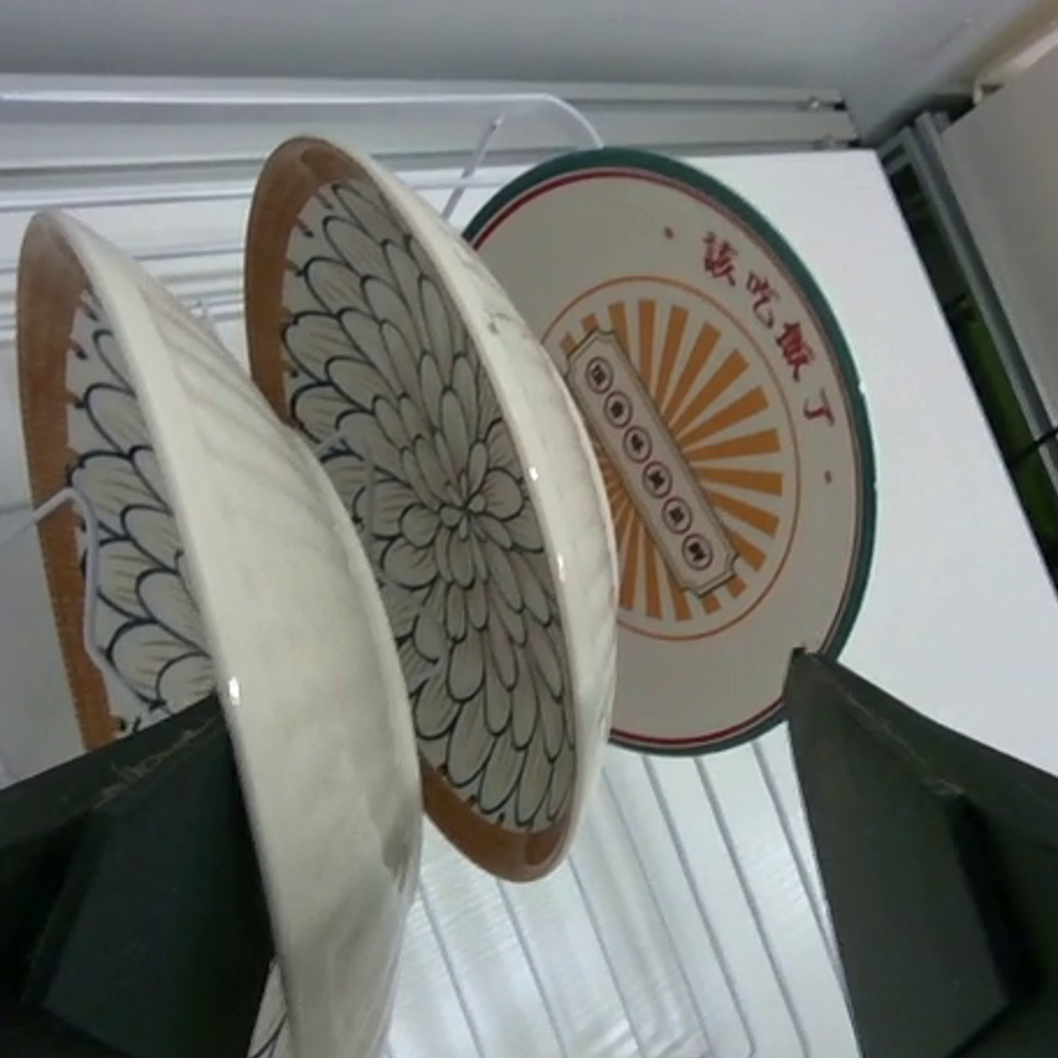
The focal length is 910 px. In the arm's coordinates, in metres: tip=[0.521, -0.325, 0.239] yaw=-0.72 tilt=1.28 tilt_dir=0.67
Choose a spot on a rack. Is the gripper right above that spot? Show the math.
Rack: pixel (664, 975)
Going straight down, the gripper lands at: (251, 796)
Error right in the picture ≈ 0.183 m
Error up in the picture ≈ -0.067 m
Picture right, in the arm's axes = (cos(yaw), sin(yaw)) = (cos(-0.72), sin(-0.72)) = (0.752, -0.659)
Picture up, in the arm's axes = (-sin(yaw), cos(yaw)) = (0.659, 0.752)
Move = error right × picture right + error up × picture up = 0.183 × (0.752, -0.659) + (-0.067) × (0.659, 0.752) = (0.093, -0.171) m
Target = tip + move = (0.521, -0.325) + (0.093, -0.171) = (0.614, -0.496) m
Length of the move = √(0.093² + (-0.171)²) = 0.195 m
Lined up (within 0.02 m)? 0.195 ≥ 0.02, so no
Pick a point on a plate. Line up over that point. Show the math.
Plate: pixel (690, 335)
Going straight down, the gripper lands at: (251, 796)
Error right in the picture ≈ 0.082 m
Error up in the picture ≈ 0.129 m
Picture right, in the arm's axes = (cos(yaw), sin(yaw)) = (cos(-0.72), sin(-0.72)) = (0.752, -0.659)
Picture up, in the arm's axes = (-sin(yaw), cos(yaw)) = (0.659, 0.752)
Move = error right × picture right + error up × picture up = 0.082 × (0.752, -0.659) + 0.129 × (0.659, 0.752) = (0.147, 0.043) m
Target = tip + move = (0.521, -0.325) + (0.147, 0.043) = (0.668, -0.282) m
Length of the move = √(0.147² + 0.043²) = 0.153 m
Lined up to begin with (within 0.02 m)? 0.153 ≥ 0.02, so no
